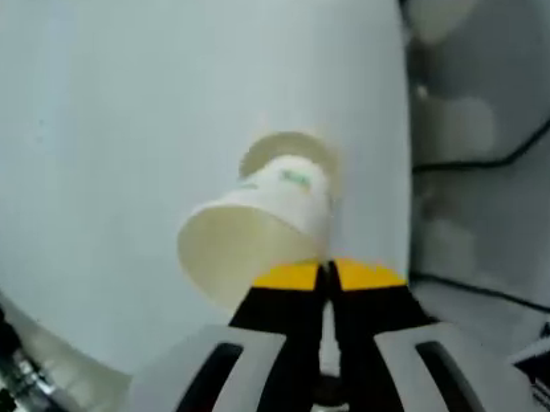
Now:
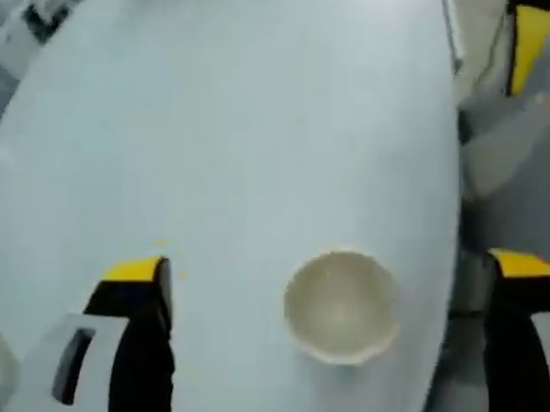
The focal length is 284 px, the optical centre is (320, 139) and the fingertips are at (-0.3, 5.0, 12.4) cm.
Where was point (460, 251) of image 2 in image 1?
[415, 102]
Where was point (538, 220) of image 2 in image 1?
[487, 75]
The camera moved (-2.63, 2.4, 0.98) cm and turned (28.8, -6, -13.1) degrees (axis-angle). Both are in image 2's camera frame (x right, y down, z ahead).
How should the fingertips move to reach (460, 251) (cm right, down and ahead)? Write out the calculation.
In image 1: (415, 102)
Lens distortion: too large to triangulate
Depth by eye ≈ 28.8 cm
Right of the camera ≈ 16.6 cm
Down from the camera ≈ 13.2 cm
From the fingertips = (right, down, depth) - fingertips = (16.6, 13.2, 28.8) - (-0.3, 5.0, 12.4) = (16.9, 8.2, 16.4) cm
If I closed now, would that point be between the fingertips? no
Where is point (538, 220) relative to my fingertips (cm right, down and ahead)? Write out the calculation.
In image 1: (487, 75)
Lens distortion: too large to triangulate
Depth by eye ≈ 20.5 cm
Right of the camera ≈ 21.0 cm
Down from the camera ≈ 7.8 cm
From the fingertips = (right, down, depth) - fingertips = (21.0, 7.8, 20.5) - (-0.3, 5.0, 12.4) = (21.3, 2.8, 8.1) cm
If I closed now, would that point be between the fingertips? no
